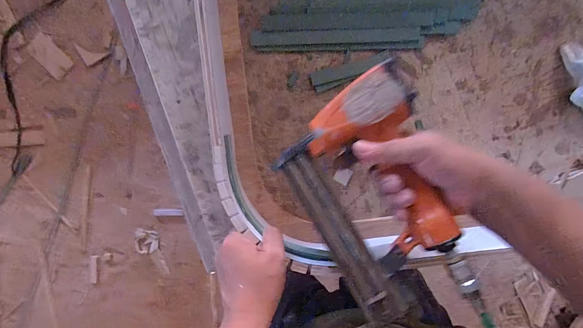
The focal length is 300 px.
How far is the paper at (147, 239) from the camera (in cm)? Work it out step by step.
Opposite edges: (143, 228), (143, 254)
True size ~ 11.4 cm
Size in the image = 254 - 228 = 26 px
Depth = focal length * true size / size in the image = 300 * 11.4 / 26 = 131.5 cm
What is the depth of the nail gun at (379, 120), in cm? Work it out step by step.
Opposite edges: (394, 58), (477, 313)
True size ~ 28.5 cm
Size in the image = sqrt((477 - 394)**2 + (313 - 58)**2) = 268 px
Depth = focal length * true size / size in the image = 300 * 28.5 / 268 = 31.9 cm
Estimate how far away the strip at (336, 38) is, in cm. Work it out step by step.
Opposite edges: (250, 39), (421, 35)
True size ~ 25.7 cm
Size in the image = sqrt((421 - 250)**2 + (39 - 35)**2) = 171 px
Depth = focal length * true size / size in the image = 300 * 25.7 / 171 = 45.1 cm
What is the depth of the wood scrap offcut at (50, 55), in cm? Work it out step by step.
Opposite edges: (33, 38), (67, 72)
True size ~ 19.4 cm
Size in the image = sqrt((67 - 33)**2 + (72 - 38)**2) = 48 px
Depth = focal length * true size / size in the image = 300 * 19.4 / 48 = 121.2 cm
